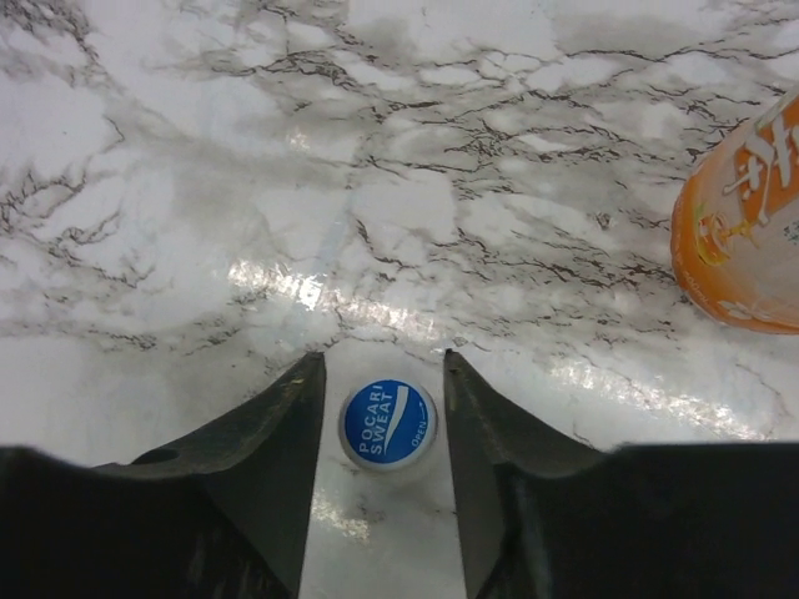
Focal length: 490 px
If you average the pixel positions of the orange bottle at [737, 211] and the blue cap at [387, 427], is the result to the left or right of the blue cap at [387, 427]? right
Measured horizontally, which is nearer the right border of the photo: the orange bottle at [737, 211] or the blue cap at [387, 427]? the orange bottle
